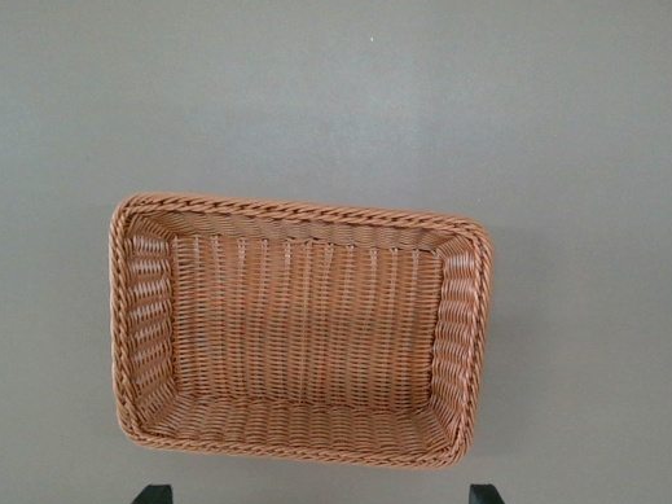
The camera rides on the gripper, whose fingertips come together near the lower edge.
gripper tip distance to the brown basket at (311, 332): 14.0 inches
